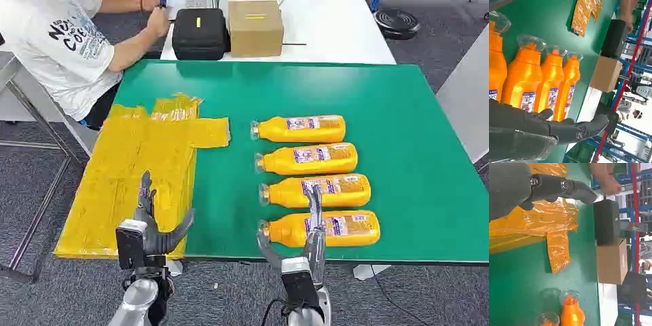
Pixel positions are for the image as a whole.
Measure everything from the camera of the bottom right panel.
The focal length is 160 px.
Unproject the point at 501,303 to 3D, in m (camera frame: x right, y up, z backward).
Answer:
(-0.132, -0.114, -0.303)

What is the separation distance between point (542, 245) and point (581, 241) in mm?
291

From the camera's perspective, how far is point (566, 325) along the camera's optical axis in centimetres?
46.1

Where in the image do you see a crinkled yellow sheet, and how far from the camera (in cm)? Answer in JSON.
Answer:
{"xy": [522, 225], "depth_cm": 35.6}

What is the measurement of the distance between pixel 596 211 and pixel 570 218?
0.986 feet

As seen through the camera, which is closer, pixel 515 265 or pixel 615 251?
pixel 515 265

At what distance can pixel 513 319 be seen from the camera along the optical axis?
1.071ft

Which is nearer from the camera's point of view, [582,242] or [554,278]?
[554,278]

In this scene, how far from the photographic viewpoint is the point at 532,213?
39.2cm

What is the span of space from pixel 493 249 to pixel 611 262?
0.68 meters

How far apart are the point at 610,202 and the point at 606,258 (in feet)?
0.95

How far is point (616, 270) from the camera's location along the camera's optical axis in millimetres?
863

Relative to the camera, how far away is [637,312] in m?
2.19

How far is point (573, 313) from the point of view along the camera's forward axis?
1.546 feet

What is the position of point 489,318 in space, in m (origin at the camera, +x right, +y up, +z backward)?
(-0.144, -0.133, -0.279)

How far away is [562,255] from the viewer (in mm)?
531

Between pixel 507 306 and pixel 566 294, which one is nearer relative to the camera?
pixel 507 306

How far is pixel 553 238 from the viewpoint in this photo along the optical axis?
1.594 ft
